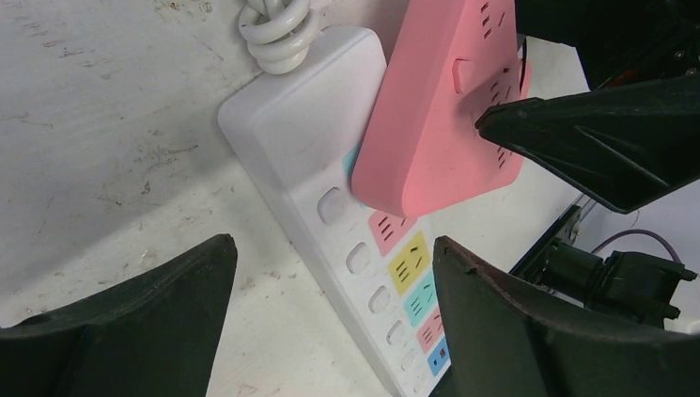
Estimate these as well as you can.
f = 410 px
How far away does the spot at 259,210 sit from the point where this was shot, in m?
0.204 metres

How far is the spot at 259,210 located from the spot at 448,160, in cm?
9.6 centimetres

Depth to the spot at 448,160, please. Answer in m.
0.195 metres

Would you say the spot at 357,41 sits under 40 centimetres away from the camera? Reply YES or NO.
YES

